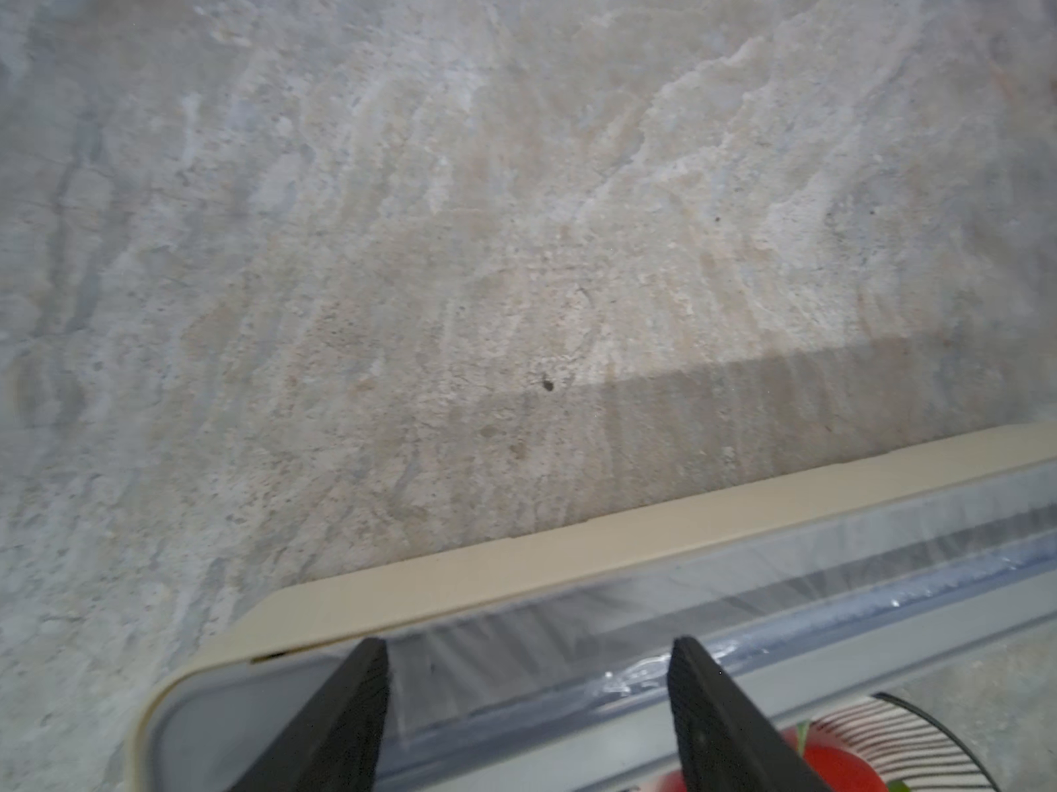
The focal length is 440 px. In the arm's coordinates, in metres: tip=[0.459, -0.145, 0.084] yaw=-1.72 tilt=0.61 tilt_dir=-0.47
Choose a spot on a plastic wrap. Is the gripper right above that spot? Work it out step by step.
Plastic wrap: at (517, 672)
Where the gripper would land: (529, 644)
Offset right in the picture ≈ -0.002 m
Offset up in the picture ≈ -0.005 m
Picture right, in the arm's axes = (cos(yaw), sin(yaw)) = (cos(-1.72), sin(-1.72)) = (-0.149, -0.989)
Picture up, in the arm's axes = (-sin(yaw), cos(yaw)) = (0.989, -0.149)
Move = offset right × picture right + offset up × picture up = -0.002 × (-0.149, -0.989) + (-0.005) × (0.989, -0.149) = (-0.005, 0.003) m
New position = tip + move = (0.459, -0.145) + (-0.005, 0.003) = (0.454, -0.142) m
Distance to move = √((-0.005)² + 0.003²) = 0.006 m
Lined up (within 0.02 m)? 0.006 < 0.02, so yes
